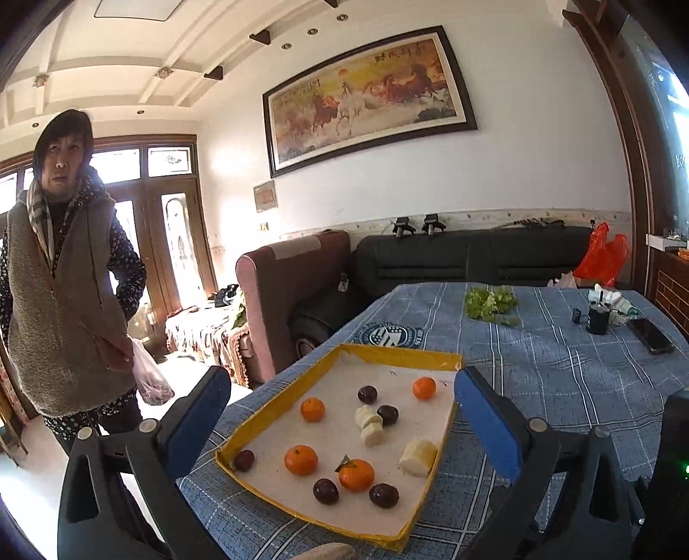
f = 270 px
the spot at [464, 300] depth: 0.68 metres
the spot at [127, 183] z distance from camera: 2.08 metres
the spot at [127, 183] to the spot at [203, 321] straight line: 1.96 metres
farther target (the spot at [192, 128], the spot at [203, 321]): the spot at [192, 128]
